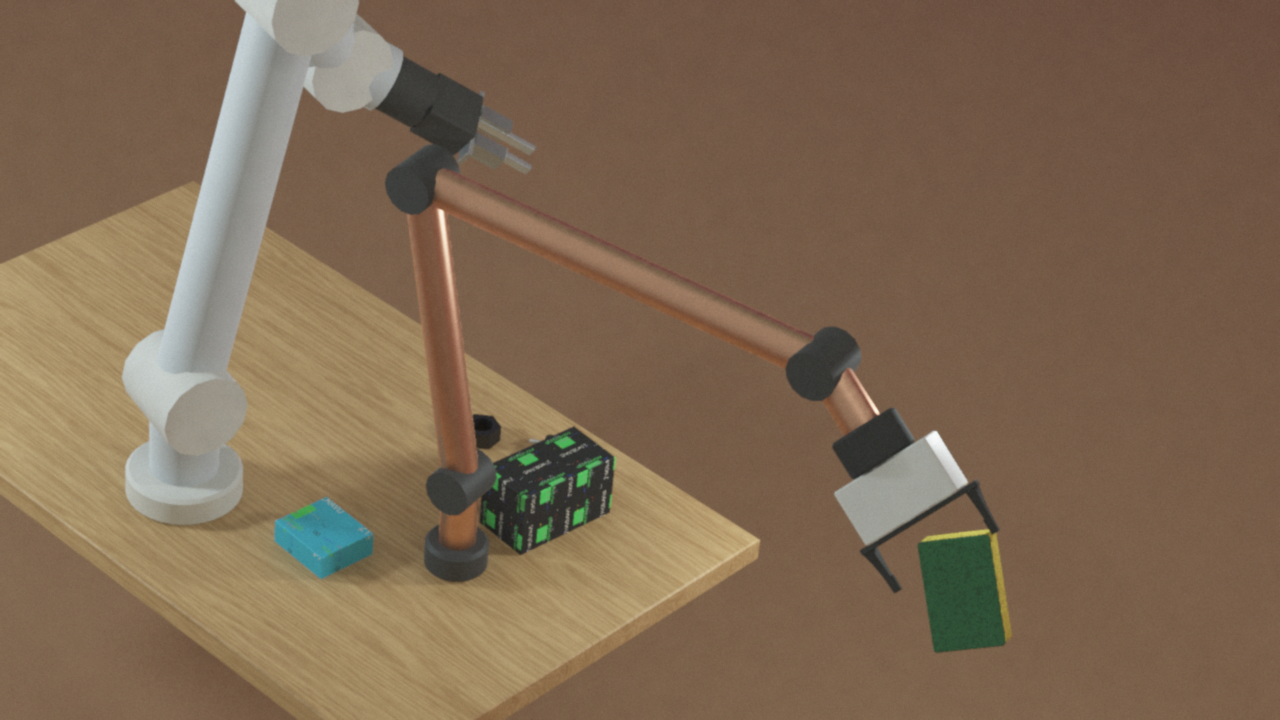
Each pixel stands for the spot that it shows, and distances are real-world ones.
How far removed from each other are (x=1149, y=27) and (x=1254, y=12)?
0.244m

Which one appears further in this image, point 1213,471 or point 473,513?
point 1213,471

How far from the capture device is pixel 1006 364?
4731mm

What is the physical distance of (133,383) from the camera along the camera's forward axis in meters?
3.170

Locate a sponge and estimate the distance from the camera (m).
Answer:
(964,591), 2.807 m

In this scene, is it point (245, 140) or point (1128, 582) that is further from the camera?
point (1128, 582)

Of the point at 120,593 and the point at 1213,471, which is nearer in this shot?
the point at 120,593

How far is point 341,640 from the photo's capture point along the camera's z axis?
3.077m

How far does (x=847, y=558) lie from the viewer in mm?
4287

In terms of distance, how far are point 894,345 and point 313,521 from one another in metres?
1.747

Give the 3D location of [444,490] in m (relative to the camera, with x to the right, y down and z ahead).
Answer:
(-0.206, 0.137, 3.109)

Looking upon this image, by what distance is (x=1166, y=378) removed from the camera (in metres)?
4.740

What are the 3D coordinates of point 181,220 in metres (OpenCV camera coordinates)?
(-0.575, -0.175, 3.701)

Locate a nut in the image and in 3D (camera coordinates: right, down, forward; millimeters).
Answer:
[486,431], at (-175, 81, 3363)

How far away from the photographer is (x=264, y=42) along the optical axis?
2.959m

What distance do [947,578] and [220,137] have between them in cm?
86.9

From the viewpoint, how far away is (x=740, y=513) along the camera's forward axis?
4.351 meters

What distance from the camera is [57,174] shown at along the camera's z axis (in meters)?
4.938

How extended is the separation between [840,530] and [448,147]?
130.8cm
